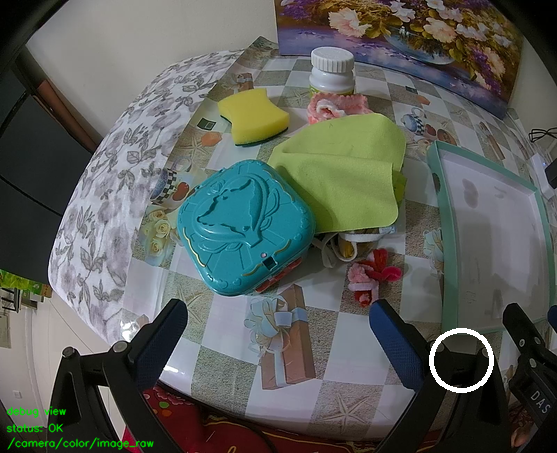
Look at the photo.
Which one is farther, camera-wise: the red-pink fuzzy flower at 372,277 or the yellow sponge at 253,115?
The yellow sponge

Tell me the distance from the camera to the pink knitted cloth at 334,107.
About 0.179 metres

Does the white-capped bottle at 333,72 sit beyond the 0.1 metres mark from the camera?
Yep

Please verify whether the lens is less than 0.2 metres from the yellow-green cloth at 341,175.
Yep

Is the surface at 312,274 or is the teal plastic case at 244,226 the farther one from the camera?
The surface at 312,274

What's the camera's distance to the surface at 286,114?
About 0.237 metres

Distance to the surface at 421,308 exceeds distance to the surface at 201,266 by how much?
About 0.046 metres

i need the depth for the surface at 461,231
About 0.184 metres

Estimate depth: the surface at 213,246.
About 0.127 metres

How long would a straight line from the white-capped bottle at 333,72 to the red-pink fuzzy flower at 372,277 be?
About 0.222 metres

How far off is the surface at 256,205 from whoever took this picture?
About 0.129 metres

